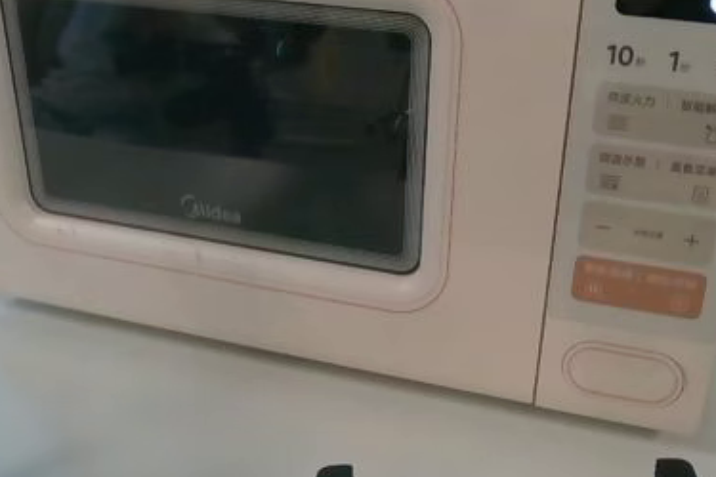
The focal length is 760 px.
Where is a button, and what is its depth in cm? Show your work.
Pixel: (615, 373)
Edge pixels: (563, 364), (684, 383)
Size in the image = sqrt((684 - 563)**2 + (383 - 364)**2) = 122 px
Physical size ~ 5.6 cm
Distance = focal length * physical size / size in the image = 760 * 5.6 / 122 = 34.9 cm
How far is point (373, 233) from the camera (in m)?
0.37
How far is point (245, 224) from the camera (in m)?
0.39
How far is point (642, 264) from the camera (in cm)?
33.2
